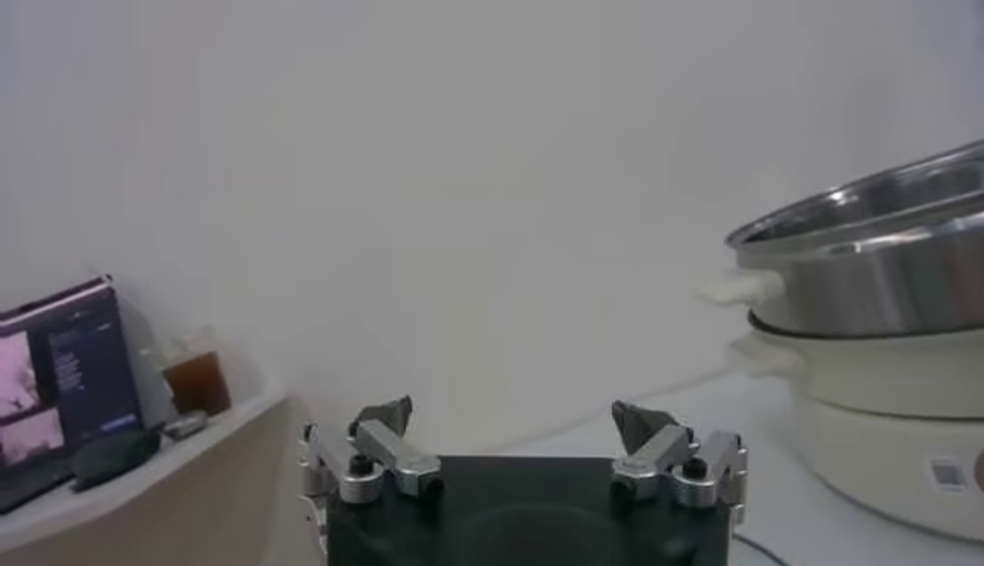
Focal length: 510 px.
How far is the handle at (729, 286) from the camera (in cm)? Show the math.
Physical span ≈ 6.4 cm
Endpoints: (700, 286), (784, 286)
Apparent span = 784 − 700 = 84 px
Distance = focal length × physical span ÷ apparent span = 510 × 6.4 ÷ 84 = 38.9 cm
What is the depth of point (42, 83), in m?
0.742
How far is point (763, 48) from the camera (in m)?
0.675
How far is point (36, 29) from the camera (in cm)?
73.2
